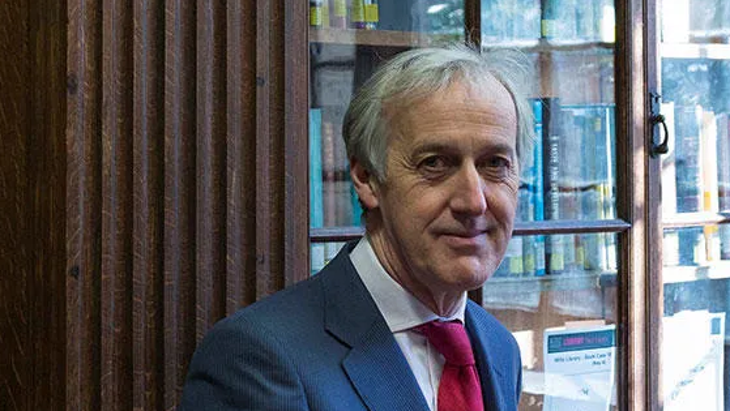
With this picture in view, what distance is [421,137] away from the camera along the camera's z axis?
156cm

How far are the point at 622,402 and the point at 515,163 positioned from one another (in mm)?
1114

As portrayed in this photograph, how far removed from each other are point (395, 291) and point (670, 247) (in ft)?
4.19

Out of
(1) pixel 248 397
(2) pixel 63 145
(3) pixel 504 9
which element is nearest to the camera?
(1) pixel 248 397

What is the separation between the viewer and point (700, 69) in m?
2.79

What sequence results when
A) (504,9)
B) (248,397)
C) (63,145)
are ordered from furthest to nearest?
(504,9), (63,145), (248,397)

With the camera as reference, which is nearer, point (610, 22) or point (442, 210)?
point (442, 210)

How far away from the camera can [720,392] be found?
2.78 metres

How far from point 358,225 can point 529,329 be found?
51cm

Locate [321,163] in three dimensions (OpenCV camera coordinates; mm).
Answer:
(-82, -80, 2261)

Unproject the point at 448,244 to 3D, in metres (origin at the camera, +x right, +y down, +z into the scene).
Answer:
(0.11, 0.05, 1.56)

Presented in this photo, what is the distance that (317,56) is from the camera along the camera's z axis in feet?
7.42

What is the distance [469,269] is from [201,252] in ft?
1.77

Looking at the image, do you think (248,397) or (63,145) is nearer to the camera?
(248,397)

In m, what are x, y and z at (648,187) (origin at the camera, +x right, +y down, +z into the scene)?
(0.63, -0.04, 2.60)

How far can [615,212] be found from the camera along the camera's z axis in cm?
260

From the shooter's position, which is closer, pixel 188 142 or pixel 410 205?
pixel 410 205

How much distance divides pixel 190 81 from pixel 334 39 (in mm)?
440

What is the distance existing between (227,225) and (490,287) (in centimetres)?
74

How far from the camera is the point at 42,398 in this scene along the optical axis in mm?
1862

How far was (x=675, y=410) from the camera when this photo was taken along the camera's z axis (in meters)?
2.70

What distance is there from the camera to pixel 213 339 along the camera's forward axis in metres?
1.47

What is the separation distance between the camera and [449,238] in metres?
1.57
